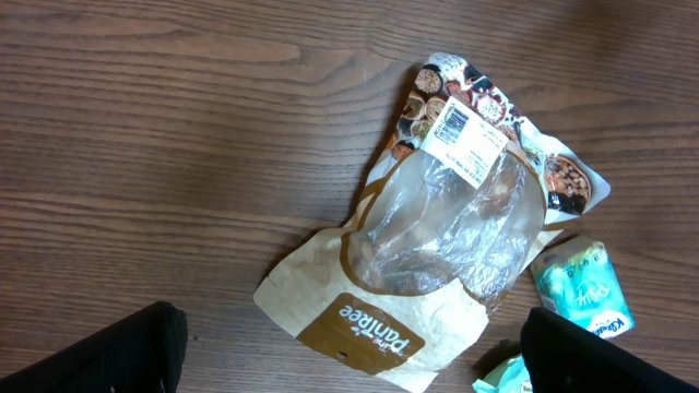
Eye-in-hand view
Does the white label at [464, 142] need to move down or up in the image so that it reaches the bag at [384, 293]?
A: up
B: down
B

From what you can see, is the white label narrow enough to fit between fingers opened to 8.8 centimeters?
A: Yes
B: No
A

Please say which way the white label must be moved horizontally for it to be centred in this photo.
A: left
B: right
A

